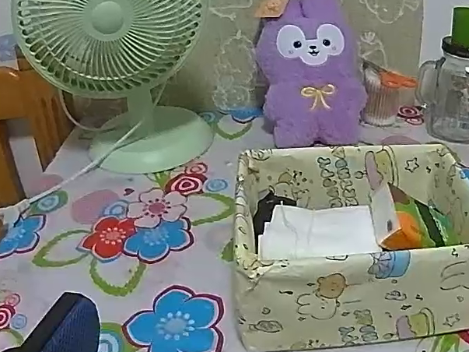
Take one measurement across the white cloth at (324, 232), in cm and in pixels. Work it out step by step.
Actual size ≈ 8.1 cm
Edge pixels: (262, 232), (374, 232)
Size in the image = 374 - 262 = 112 px
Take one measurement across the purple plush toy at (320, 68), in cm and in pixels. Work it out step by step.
Actual size ≈ 12.4 cm
Edge pixels: (266, 76), (356, 63)
Size in the image = sqrt((356 - 266)^2 + (76 - 63)^2) = 91 px
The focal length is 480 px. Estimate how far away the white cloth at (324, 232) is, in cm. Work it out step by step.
Distance = focal length * actual size / size in the image = 480 * 8.1 / 112 = 34.7 cm
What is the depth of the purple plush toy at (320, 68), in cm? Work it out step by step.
Distance = focal length * actual size / size in the image = 480 * 12.4 / 91 = 65.4 cm
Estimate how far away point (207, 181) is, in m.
0.568
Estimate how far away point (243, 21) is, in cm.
68.9
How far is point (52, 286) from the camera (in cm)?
40.0
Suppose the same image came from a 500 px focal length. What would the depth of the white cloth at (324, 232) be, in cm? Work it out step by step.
Distance = focal length * actual size / size in the image = 500 * 8.1 / 112 = 36.2 cm
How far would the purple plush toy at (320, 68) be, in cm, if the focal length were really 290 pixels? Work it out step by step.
Distance = focal length * actual size / size in the image = 290 * 12.4 / 91 = 39.5 cm
